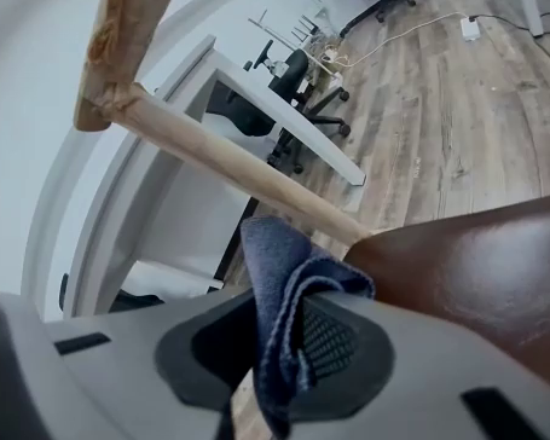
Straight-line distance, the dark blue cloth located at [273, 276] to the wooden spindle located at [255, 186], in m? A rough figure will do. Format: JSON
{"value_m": 0.06}
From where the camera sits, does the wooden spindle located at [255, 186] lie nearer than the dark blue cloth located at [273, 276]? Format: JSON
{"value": false}
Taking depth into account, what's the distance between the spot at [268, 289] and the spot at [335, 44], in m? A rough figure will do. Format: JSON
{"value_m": 2.21}
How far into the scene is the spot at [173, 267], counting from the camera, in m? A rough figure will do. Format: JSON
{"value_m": 1.26}
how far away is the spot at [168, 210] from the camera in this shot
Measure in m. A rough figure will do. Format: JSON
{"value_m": 1.23}
